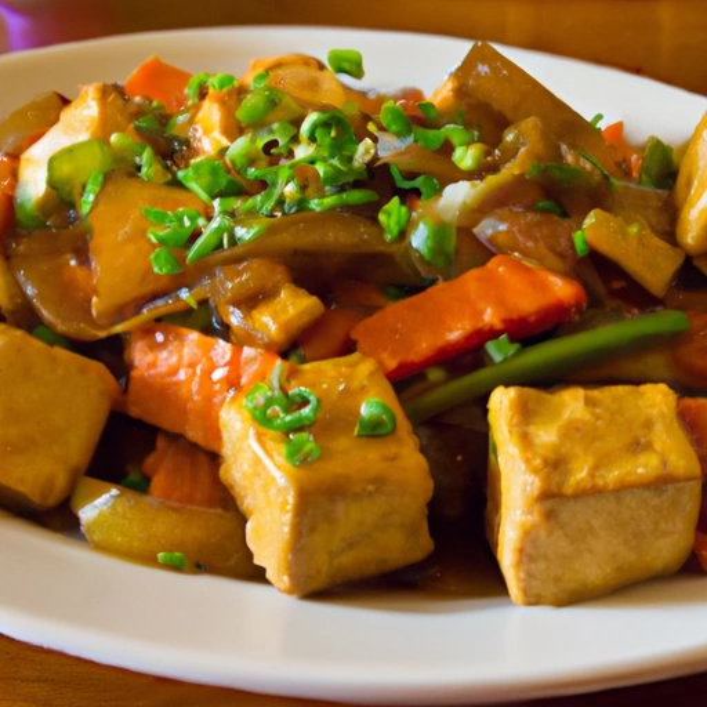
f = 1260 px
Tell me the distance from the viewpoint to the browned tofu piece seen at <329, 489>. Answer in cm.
19.3 cm
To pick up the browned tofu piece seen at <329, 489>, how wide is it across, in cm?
3.0 cm
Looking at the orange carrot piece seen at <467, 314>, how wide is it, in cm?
1.3 cm
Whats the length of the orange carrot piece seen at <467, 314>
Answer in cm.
4.0 cm
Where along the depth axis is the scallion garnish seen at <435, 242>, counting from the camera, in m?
0.225 m
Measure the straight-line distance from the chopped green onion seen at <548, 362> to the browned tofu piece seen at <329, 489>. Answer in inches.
1.9 in
